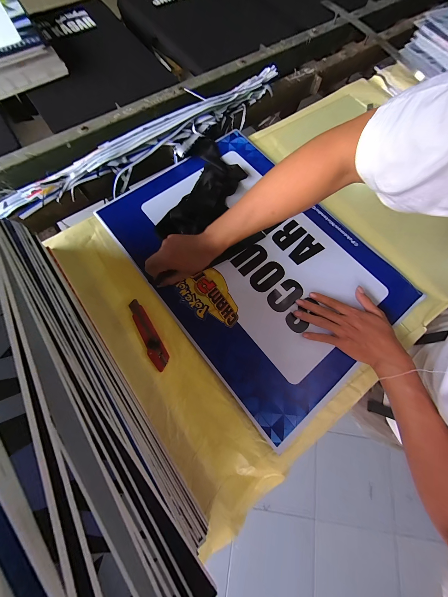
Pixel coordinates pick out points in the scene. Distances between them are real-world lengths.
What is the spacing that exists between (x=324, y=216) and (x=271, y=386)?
0.394 metres

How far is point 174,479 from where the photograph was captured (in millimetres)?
315

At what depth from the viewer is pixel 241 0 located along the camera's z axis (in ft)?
2.673

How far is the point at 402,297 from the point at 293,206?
0.310 meters

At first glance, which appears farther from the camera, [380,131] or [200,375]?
[200,375]

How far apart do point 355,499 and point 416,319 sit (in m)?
1.217

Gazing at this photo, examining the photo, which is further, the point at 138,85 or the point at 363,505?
the point at 363,505

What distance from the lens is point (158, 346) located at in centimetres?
40.5

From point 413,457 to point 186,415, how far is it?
36.0 centimetres

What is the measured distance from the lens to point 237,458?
1.162 feet

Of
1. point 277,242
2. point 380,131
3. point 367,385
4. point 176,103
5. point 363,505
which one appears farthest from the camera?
point 363,505

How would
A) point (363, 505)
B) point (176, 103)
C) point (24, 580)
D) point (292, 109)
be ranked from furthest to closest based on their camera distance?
point (363, 505)
point (292, 109)
point (176, 103)
point (24, 580)

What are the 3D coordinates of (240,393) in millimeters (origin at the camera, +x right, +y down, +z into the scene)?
(29, 168, 374)

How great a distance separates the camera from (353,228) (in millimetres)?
484

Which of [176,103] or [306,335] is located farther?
[176,103]

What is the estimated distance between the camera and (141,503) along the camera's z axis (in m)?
0.228

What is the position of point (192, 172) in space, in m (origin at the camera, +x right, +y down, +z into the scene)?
(-0.078, -0.316, 0.524)

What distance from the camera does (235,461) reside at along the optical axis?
13.89 inches

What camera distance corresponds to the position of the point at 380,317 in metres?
0.382

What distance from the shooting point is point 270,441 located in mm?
349

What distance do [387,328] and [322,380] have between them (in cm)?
14.6

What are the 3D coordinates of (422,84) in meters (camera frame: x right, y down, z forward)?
(0.192, -0.207, 0.198)

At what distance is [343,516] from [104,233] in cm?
161.5
